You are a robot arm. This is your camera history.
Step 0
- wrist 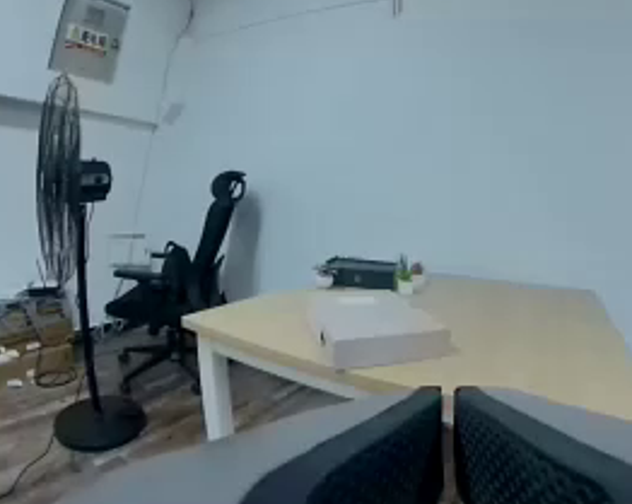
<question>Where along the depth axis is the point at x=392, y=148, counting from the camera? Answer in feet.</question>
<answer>roughly 5 ft</answer>
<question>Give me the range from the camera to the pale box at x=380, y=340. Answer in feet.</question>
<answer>roughly 2 ft</answer>
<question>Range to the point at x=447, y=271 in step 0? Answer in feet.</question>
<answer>roughly 5 ft</answer>
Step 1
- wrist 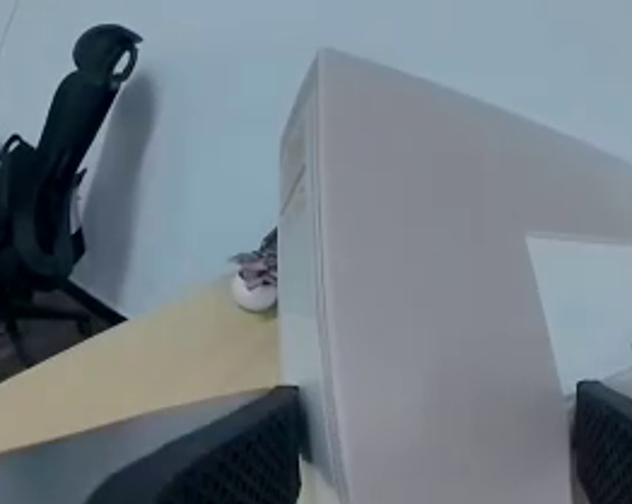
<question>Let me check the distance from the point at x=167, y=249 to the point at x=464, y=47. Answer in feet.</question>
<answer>roughly 4 ft</answer>
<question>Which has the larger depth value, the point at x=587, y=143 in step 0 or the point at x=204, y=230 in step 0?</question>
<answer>the point at x=204, y=230 in step 0</answer>
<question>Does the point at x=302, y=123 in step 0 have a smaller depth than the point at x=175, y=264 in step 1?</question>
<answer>no</answer>
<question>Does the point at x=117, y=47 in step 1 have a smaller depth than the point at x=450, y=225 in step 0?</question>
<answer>yes</answer>
